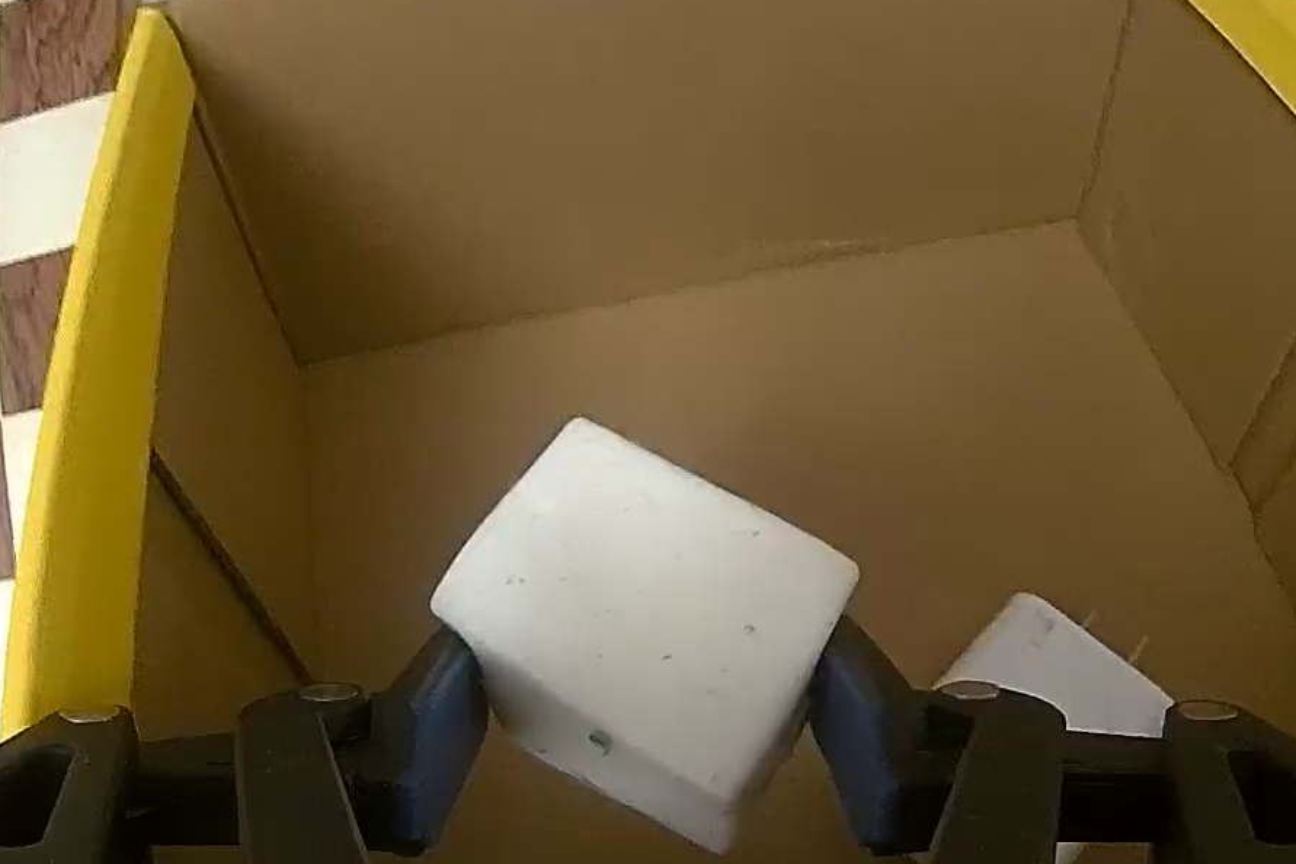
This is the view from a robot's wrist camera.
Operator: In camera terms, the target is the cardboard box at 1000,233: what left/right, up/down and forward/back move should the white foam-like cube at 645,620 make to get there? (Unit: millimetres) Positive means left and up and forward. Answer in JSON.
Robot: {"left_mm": -103, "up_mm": 73, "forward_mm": 172}
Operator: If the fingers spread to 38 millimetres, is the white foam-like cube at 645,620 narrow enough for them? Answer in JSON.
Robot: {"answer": false}
